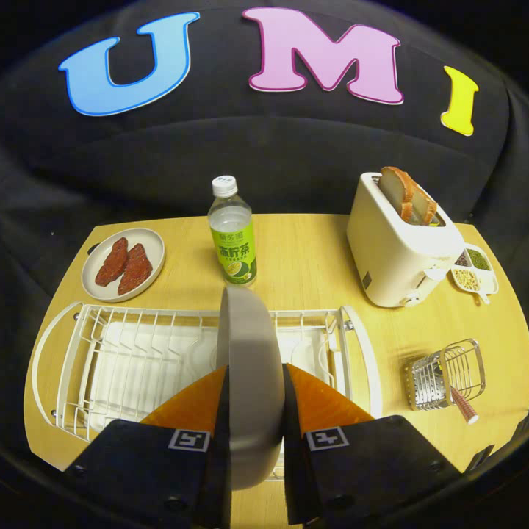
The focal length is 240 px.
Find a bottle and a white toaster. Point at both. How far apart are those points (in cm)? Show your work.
Bottle: pixel (231, 211), depth ≈ 28.5 cm
White toaster: pixel (407, 254), depth ≈ 25.9 cm
Gap in the image plane ≈ 22.7 cm
Depth gap = 28.5 - 25.9 = 2.6 cm
Distance = √(gap in the image plane² + depth gap²) = √(22.7² + 2.6²) = 22.8 cm
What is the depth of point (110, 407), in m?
0.25
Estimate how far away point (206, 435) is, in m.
0.07
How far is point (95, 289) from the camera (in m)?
0.39
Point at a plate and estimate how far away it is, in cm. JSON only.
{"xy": [142, 236], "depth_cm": 48.0}
